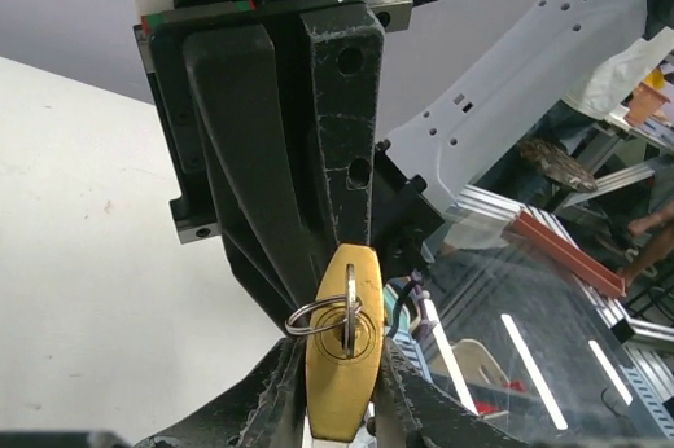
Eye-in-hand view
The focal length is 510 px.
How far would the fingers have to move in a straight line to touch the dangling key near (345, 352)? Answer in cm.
About 3.3 centimeters.
